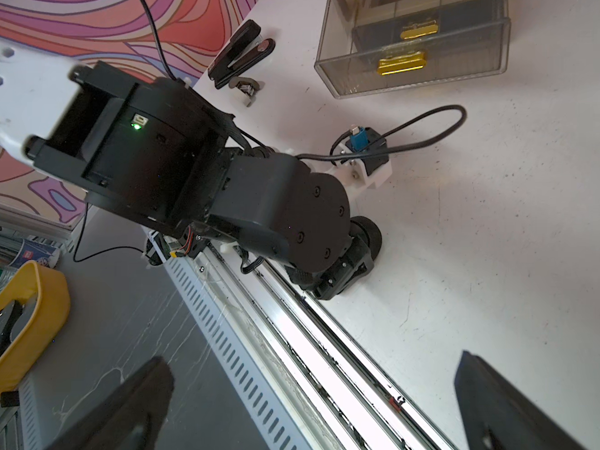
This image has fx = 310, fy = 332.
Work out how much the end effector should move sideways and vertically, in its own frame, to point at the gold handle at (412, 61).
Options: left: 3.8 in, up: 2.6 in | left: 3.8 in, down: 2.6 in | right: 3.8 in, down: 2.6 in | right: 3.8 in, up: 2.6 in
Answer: right: 3.8 in, up: 2.6 in
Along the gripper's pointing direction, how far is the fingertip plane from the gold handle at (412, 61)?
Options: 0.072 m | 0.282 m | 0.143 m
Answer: 0.282 m
